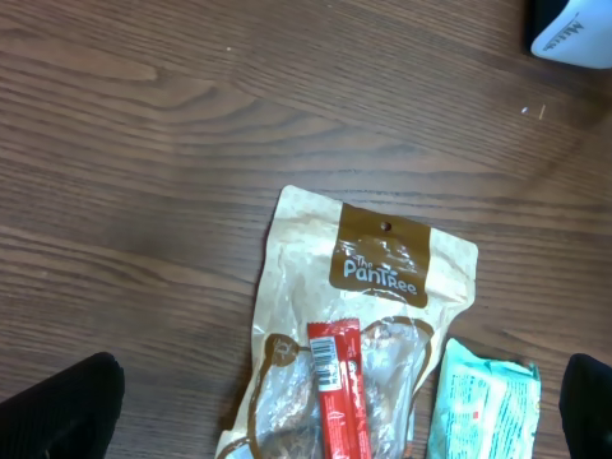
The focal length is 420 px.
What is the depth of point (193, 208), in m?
0.273
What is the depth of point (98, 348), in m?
0.258
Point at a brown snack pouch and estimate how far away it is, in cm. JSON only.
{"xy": [362, 265], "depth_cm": 27.2}
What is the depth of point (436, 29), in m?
0.318
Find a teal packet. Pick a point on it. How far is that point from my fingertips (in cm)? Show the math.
Where the fingertips would meet: pixel (333, 377), depth: about 9.5 cm
Teal packet: pixel (490, 389), depth: about 28.7 cm
Forward = object depth - fingertip depth = 28.7 - 9.5 = 19.2 cm
Right of the fingertips: about 10.7 cm
Down from the fingertips: about 7.7 cm
Straight-line distance = sqrt(forward^2 + right^2 + down^2) = sqrt(19.2^2 + 10.7^2 + 7.7^2) = 23.3 cm
